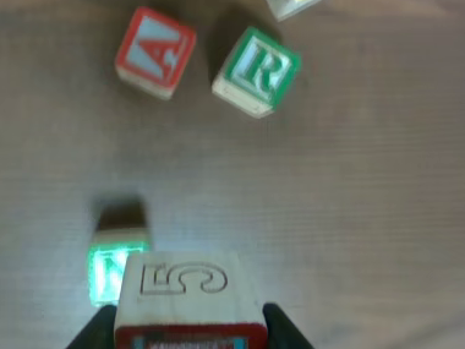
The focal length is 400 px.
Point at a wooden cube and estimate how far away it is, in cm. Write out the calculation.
Position in the image: (191, 334)
Opposite edges: (115, 330), (266, 330)
Size in pixels = 266 - 115 = 151 px
True size ≈ 3.0 cm
Depth = focal length · true size / size in pixels = 400 · 3.0 / 151 = 7.9 cm
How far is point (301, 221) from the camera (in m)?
0.228
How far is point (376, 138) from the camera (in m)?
0.227
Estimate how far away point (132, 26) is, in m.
0.181
